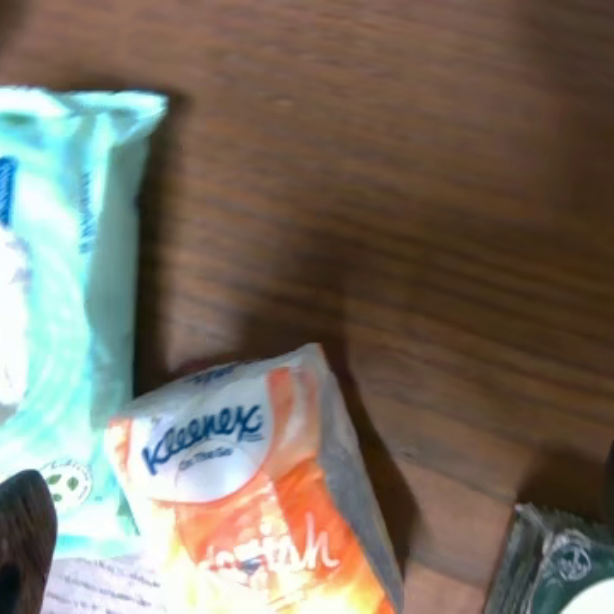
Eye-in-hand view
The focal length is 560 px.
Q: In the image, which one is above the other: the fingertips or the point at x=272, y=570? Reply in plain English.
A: The fingertips appear above the point at x=272, y=570 in the image.
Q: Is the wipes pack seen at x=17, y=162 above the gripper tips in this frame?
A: Yes.
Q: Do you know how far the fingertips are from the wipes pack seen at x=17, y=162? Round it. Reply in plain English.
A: I estimate 10 cm.
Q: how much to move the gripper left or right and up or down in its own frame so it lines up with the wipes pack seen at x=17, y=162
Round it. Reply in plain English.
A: Shift 7 cm to the left and 5 cm up.
